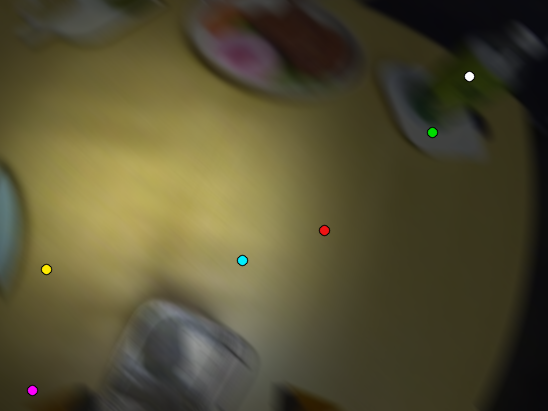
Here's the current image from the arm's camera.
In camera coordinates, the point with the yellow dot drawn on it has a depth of 27.4 centimeters.
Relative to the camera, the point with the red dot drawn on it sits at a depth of 34.4 centimeters.
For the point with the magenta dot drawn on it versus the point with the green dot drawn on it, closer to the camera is the point with the magenta dot drawn on it.
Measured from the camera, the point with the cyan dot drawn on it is 31.7 centimeters away.
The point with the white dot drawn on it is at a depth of 30.1 centimeters.
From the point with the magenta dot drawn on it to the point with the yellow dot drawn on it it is 13.1 centimeters.
